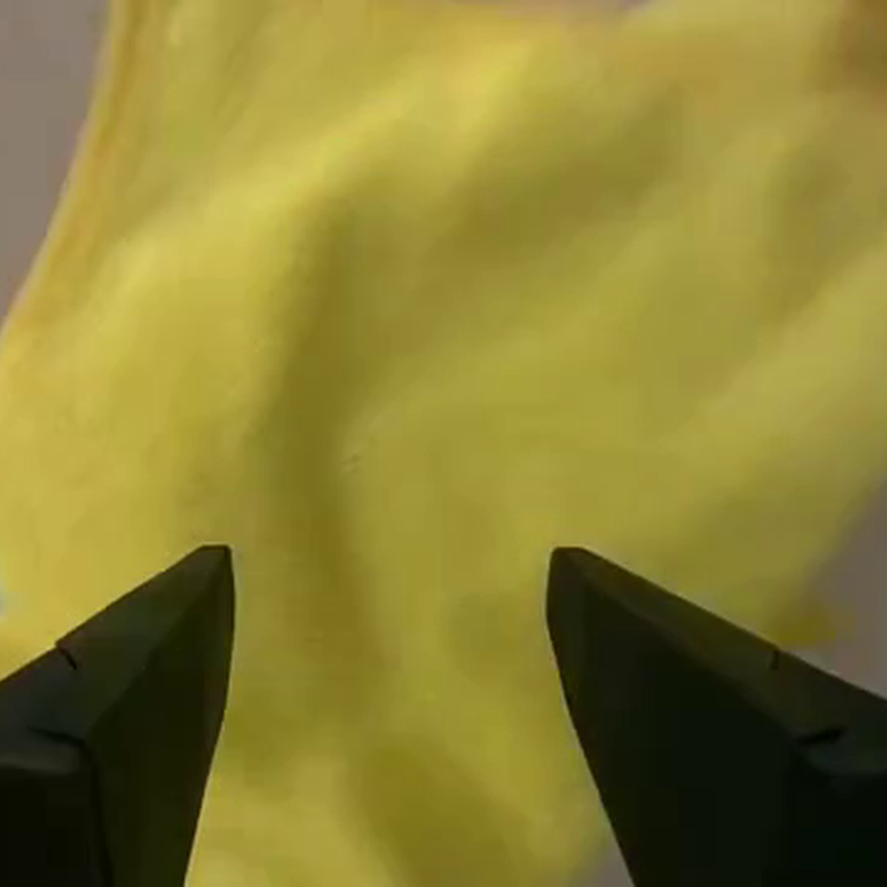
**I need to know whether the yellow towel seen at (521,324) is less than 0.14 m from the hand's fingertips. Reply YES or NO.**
YES

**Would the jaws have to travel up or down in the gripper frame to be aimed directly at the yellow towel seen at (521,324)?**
up

